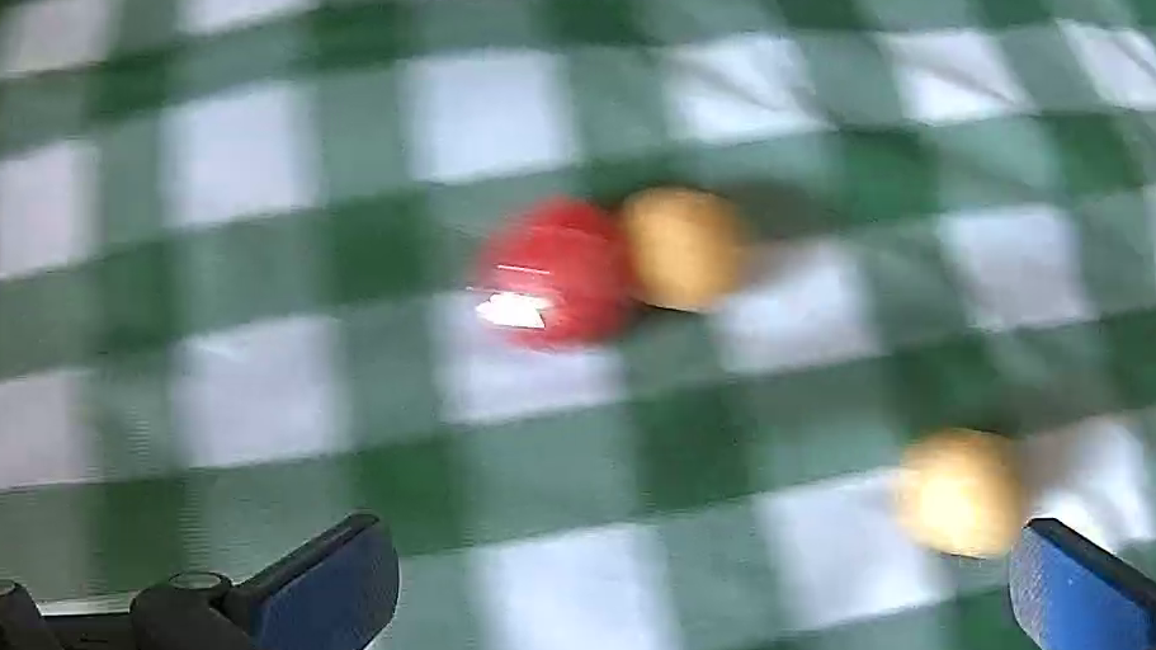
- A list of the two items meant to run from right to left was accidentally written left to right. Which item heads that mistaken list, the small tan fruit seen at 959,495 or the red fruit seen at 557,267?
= the red fruit
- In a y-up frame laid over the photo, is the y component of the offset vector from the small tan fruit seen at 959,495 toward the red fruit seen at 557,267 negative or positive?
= positive
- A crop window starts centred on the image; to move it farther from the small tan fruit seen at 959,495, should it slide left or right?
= left
